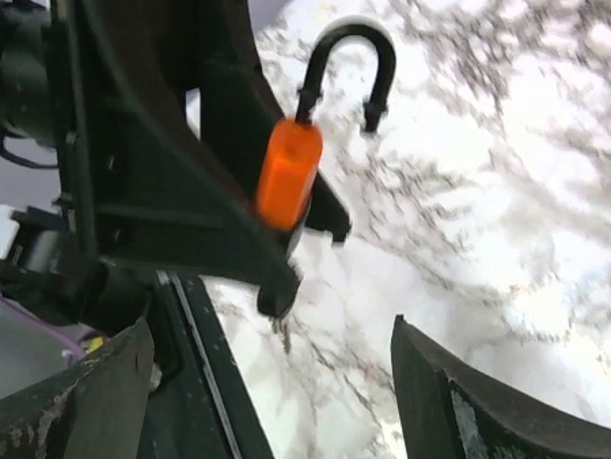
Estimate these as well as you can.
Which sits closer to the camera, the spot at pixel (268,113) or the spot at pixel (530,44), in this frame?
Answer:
The spot at pixel (268,113).
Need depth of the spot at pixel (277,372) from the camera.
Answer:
Approximately 40.4 cm.
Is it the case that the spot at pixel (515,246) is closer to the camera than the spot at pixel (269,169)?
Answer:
No.
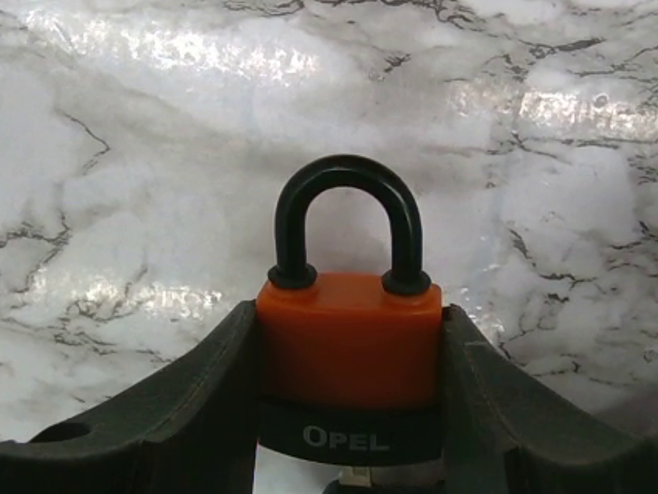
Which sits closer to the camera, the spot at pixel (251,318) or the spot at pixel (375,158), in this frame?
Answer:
The spot at pixel (251,318).
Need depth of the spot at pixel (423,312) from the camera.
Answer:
Approximately 12.9 cm.
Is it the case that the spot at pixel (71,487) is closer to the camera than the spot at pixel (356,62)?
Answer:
Yes.
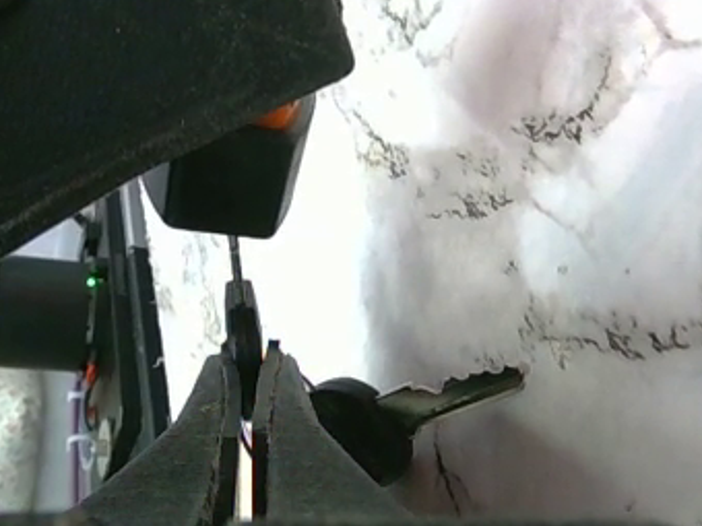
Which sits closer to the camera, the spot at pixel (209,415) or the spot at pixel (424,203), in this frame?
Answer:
The spot at pixel (209,415).
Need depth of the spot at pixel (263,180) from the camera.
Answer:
Approximately 10.6 cm.
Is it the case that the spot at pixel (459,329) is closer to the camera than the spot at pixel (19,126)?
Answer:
No.
